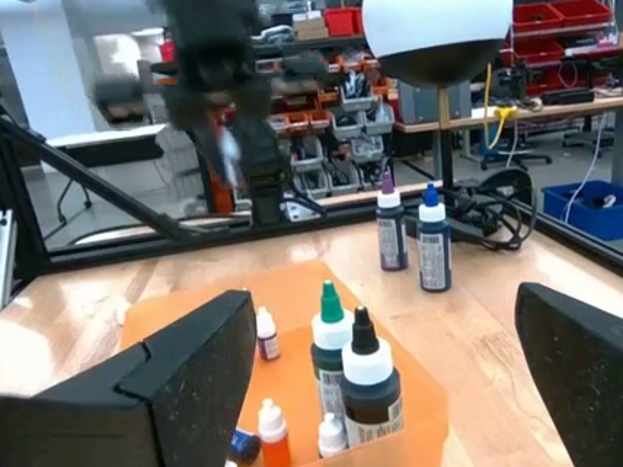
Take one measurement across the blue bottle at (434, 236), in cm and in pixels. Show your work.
True span ≈ 11.3 cm
Opposite edges: (434, 188), (434, 291)
Apparent span = 291 - 188 = 103 px
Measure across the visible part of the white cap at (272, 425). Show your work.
True span ≈ 2.4 cm
Opposite edges: (272, 402), (272, 441)
Apparent span = 441 - 402 = 39 px
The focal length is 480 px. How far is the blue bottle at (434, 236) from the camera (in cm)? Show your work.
Depth = focal length · true span / apparent span = 480 · 11.3 / 103 = 52.7 cm
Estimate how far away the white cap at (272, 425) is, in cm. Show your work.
Depth = focal length · true span / apparent span = 480 · 2.4 / 39 = 29.5 cm
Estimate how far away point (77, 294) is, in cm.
61.4
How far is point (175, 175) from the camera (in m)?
2.736
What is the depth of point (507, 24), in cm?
59.0
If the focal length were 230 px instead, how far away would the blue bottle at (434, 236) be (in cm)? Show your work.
Depth = focal length · true span / apparent span = 230 · 11.3 / 103 = 25.2 cm
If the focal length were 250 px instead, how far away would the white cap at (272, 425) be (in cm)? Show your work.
Depth = focal length · true span / apparent span = 250 · 2.4 / 39 = 15.4 cm
